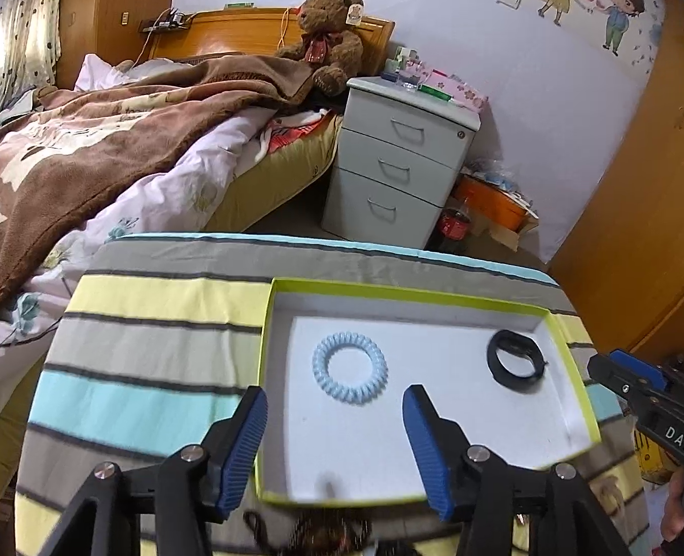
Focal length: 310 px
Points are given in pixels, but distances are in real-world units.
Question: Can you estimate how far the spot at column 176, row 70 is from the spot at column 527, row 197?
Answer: 151.3 centimetres

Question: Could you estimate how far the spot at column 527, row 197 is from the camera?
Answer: 118.9 centimetres

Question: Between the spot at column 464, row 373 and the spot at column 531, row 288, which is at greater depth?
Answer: the spot at column 531, row 288

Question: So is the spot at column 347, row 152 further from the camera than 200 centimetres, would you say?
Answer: nope

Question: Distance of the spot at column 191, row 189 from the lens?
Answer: 46.8 centimetres

